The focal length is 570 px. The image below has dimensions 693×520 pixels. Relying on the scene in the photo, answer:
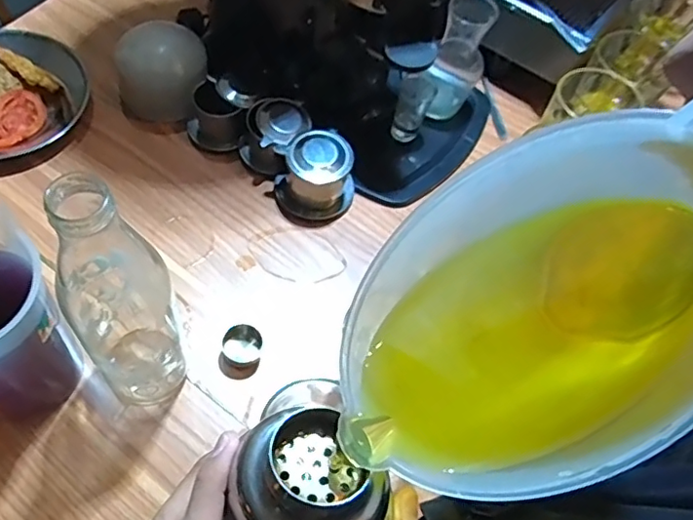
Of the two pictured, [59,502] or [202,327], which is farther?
[202,327]

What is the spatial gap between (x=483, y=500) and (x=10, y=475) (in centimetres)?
46.1

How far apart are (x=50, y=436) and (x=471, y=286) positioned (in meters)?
0.405

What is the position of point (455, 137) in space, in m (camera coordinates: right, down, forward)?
(0.131, -0.150, 0.772)

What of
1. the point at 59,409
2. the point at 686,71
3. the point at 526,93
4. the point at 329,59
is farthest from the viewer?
the point at 526,93

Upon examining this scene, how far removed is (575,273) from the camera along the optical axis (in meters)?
0.338

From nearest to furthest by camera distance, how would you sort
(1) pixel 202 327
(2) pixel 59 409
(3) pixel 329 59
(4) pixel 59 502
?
(4) pixel 59 502 → (2) pixel 59 409 → (1) pixel 202 327 → (3) pixel 329 59

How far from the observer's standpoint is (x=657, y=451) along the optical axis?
0.553ft

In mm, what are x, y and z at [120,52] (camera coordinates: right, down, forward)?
(-277, -248, 689)

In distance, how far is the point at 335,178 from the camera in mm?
646

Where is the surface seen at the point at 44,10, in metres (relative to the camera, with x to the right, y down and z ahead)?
(-0.436, -0.354, 0.807)

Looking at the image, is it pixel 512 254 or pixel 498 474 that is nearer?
pixel 498 474

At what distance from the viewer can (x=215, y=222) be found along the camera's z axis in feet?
2.124

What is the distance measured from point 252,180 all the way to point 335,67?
0.557ft

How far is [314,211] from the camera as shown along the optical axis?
0.678 meters

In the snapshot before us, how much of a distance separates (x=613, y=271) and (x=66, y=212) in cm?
31.5

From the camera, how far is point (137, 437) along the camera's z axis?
499mm

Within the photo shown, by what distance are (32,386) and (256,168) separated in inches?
14.01

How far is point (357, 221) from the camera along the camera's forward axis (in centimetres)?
68.1

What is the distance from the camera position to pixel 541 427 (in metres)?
0.308

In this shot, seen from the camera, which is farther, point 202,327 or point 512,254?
point 202,327

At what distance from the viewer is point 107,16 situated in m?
0.806

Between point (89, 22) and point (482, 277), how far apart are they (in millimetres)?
709
